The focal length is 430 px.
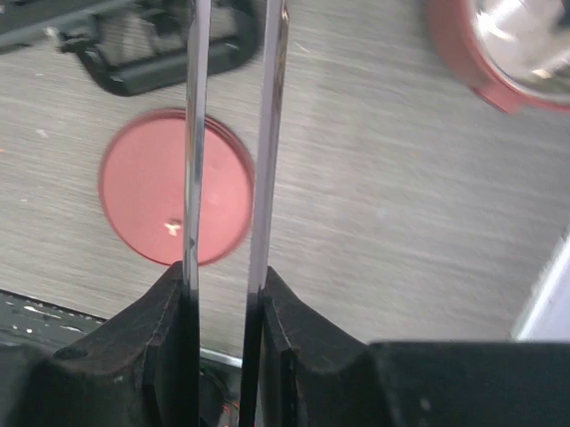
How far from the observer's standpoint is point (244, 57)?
1.057ft

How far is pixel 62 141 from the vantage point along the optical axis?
367 mm

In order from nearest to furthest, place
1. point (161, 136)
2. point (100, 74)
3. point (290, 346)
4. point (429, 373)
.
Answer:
point (429, 373) < point (290, 346) < point (100, 74) < point (161, 136)

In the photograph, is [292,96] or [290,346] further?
[292,96]

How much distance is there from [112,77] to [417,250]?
11.40 inches

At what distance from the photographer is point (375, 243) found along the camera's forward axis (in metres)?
0.386

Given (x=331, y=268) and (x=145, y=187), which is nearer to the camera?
(x=145, y=187)

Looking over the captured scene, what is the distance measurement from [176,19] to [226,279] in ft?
0.743

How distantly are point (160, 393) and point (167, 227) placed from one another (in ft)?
1.017

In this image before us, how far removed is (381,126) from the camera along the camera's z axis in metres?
0.354

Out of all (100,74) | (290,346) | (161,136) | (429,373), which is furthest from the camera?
(161,136)

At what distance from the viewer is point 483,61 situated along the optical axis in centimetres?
24.9

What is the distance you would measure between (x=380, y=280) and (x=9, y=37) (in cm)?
35.6

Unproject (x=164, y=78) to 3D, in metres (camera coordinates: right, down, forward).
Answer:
(-0.094, -0.105, 0.328)

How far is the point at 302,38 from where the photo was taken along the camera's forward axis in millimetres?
335

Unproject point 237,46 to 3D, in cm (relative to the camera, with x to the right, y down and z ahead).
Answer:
(-3.5, -12.2, 31.5)

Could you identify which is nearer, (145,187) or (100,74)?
(100,74)

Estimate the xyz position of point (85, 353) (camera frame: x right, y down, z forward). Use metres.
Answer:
(-0.033, 0.023, 0.067)

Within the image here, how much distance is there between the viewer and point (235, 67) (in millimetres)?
328

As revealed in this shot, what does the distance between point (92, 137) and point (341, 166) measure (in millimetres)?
218

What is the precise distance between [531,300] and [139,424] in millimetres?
410

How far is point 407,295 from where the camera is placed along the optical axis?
0.400 m

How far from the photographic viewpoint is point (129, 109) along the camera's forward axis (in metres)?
0.356
